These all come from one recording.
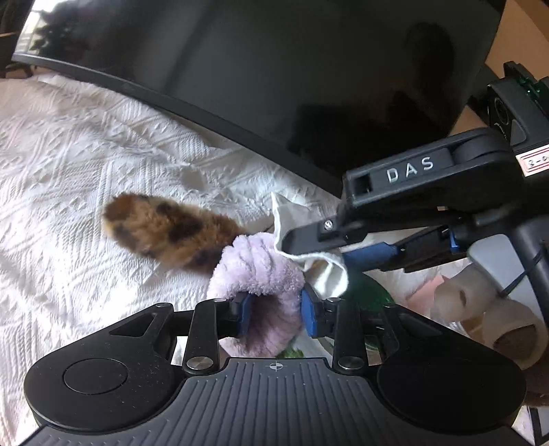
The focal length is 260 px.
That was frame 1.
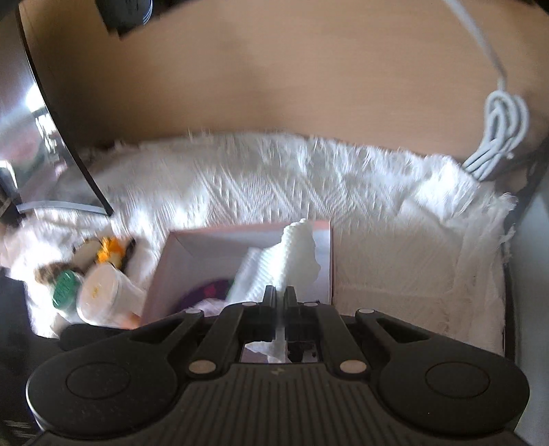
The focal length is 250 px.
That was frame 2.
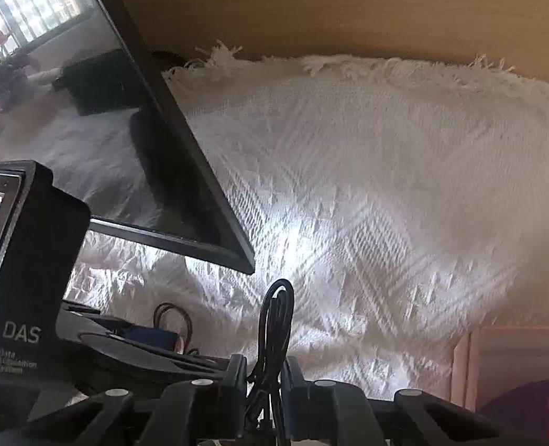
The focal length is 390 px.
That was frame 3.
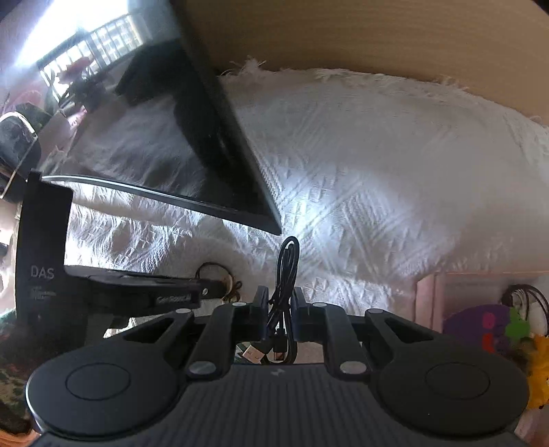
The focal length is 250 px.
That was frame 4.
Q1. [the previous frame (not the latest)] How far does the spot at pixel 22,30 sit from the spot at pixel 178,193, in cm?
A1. 10.0 centimeters

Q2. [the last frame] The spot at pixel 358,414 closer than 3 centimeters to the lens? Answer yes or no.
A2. no

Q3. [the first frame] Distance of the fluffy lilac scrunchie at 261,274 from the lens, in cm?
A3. 12.3 centimeters

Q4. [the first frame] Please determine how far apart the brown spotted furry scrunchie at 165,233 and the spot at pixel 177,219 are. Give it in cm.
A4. 1.2 centimeters

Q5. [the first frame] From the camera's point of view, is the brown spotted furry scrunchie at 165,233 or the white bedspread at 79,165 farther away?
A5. the white bedspread

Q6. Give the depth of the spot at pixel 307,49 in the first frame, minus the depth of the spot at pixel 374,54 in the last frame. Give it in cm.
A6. 5.8 centimeters

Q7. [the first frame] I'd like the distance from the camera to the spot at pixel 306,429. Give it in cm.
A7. 4.0 centimeters

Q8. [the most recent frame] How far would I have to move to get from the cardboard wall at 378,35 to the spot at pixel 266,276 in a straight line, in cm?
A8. 23.5 centimeters

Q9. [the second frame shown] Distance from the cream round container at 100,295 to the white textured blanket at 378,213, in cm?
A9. 34.7 centimeters

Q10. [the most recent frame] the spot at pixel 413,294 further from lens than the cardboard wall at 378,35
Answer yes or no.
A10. yes

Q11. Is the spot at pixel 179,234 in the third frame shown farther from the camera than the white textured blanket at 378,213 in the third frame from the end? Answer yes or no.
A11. no

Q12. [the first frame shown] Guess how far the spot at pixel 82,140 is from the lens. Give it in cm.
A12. 18.9 centimeters

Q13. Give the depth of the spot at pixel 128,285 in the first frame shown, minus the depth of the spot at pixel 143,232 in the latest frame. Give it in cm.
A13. -13.2 centimeters

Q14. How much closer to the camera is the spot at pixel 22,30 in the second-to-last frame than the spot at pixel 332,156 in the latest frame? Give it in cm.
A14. 8.9 centimeters

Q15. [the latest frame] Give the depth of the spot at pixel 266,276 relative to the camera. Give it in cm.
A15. 24.5 centimeters

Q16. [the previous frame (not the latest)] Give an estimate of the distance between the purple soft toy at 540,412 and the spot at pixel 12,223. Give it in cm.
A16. 25.4 centimeters

